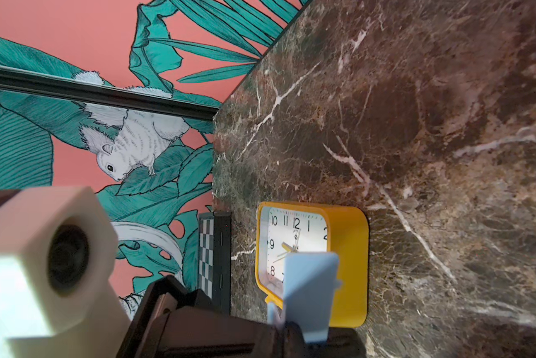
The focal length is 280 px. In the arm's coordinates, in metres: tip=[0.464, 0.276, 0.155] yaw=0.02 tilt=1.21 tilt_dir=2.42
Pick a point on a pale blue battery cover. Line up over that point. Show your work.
Pale blue battery cover: pixel (308, 293)
Spot straight below the gripper: (278, 335)
Offset right in the image ≈ 0.009 m
Offset up in the image ≈ 0.014 m
Image right, in the arm's axes = (cos(yaw), sin(yaw)) = (cos(0.02), sin(0.02)) = (1.000, 0.020)
Image up, in the arm's axes = (-sin(yaw), cos(yaw)) = (-0.020, 1.000)
Move = offset right · image right + offset up · image up = 0.009 · (1.000, 0.020) + 0.014 · (-0.020, 1.000) = (0.009, 0.014) m
Goal = tip + move = (0.464, 0.276) + (0.009, 0.014) = (0.473, 0.290) m
Distance to move = √(0.009² + 0.014²) = 0.017 m
Lined up before the move (within 0.02 m)? 0.017 < 0.02, so yes
